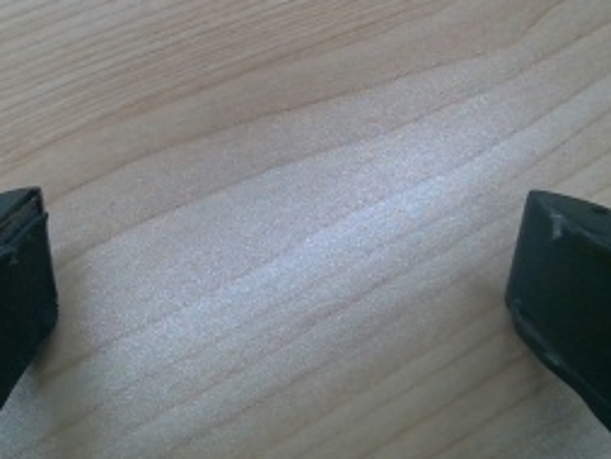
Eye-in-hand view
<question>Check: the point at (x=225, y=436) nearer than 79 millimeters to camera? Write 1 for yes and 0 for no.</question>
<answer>0</answer>
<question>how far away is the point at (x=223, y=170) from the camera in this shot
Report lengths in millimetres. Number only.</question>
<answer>142</answer>
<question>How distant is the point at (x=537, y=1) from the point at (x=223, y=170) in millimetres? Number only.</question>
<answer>116</answer>
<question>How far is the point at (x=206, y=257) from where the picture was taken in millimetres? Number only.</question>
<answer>133</answer>
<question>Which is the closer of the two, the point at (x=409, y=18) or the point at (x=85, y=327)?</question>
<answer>point at (x=85, y=327)</answer>
